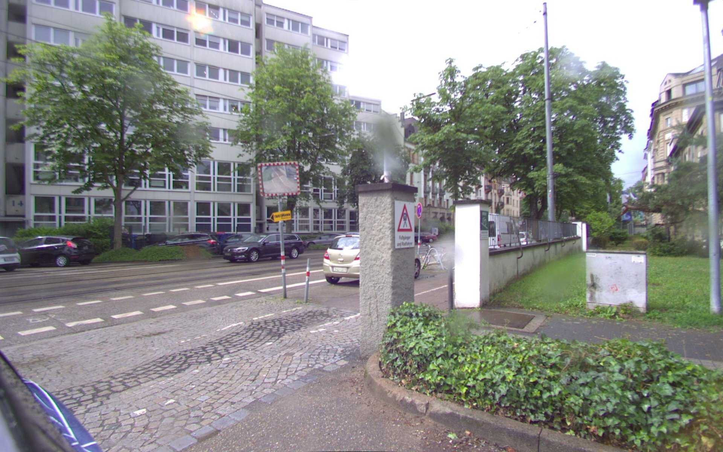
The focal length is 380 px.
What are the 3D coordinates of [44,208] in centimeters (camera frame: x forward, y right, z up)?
(3005, -2487, 128)

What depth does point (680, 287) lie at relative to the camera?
7.72 meters

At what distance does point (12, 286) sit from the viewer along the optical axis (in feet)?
37.0

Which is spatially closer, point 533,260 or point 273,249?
point 533,260

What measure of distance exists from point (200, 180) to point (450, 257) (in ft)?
122

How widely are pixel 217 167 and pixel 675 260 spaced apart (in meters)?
33.0

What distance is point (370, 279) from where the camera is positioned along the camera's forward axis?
1030cm

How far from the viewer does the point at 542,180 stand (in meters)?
24.6

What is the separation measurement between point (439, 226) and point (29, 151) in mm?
46349

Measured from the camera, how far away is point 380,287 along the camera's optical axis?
10.6 meters

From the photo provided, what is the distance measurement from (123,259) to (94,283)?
9.37 m

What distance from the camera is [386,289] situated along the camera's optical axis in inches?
400

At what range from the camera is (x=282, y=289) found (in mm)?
10710

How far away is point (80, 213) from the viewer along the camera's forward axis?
31.0 metres

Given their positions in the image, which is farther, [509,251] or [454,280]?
[509,251]

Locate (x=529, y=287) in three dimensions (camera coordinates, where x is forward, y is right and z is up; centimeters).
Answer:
(811, 375, -132)

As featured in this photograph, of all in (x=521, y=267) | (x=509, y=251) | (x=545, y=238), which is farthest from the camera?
(x=545, y=238)

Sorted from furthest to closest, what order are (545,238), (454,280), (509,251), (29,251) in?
(29,251)
(545,238)
(509,251)
(454,280)

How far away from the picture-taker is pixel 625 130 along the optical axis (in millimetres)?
29063

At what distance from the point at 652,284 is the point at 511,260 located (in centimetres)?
291

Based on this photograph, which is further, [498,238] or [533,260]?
[498,238]

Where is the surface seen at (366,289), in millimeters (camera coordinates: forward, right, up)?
(10426, 309, -1742)

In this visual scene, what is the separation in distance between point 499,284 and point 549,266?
590 centimetres
